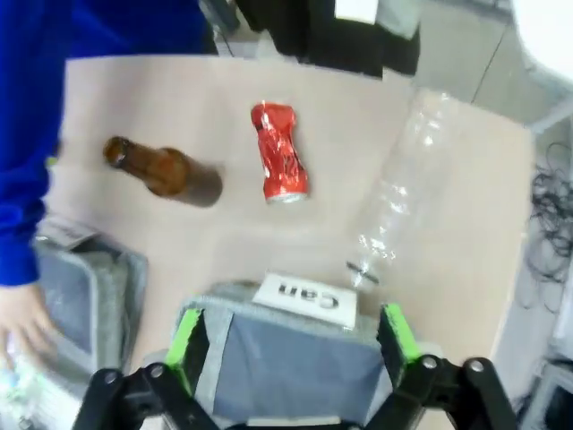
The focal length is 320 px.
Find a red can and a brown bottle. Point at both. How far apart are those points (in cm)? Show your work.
Red can: at (273, 120), depth ≈ 37.0 cm
Brown bottle: at (172, 175), depth ≈ 30.1 cm
Difference across the image ≈ 12.1 cm
Depth difference = 37.0 - 30.1 = 6.9 cm
Straight-line distance = √(difference across the image² + depth difference²) = √(12.1² + 6.9²) = 13.9 cm
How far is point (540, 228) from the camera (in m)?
1.06
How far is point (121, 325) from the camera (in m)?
0.38
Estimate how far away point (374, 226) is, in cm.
38.4
